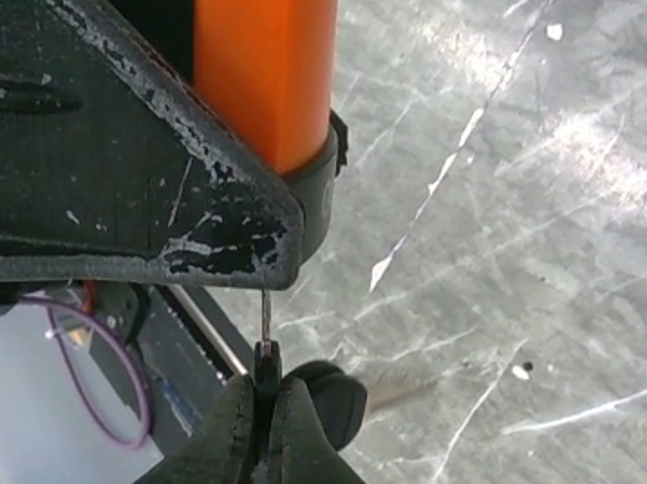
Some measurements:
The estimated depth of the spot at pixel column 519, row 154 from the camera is 30.2 cm.
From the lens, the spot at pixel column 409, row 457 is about 37.2 cm away.
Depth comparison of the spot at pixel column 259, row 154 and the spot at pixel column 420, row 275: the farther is the spot at pixel column 420, row 275.
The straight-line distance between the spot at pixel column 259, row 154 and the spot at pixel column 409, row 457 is 30.7 cm.
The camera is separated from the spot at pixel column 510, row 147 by 30.4 cm.
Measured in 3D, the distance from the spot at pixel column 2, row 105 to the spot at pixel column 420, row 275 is 27.6 cm.
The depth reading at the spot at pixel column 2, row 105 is 8.8 cm.
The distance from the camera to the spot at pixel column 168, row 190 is 9.3 cm.
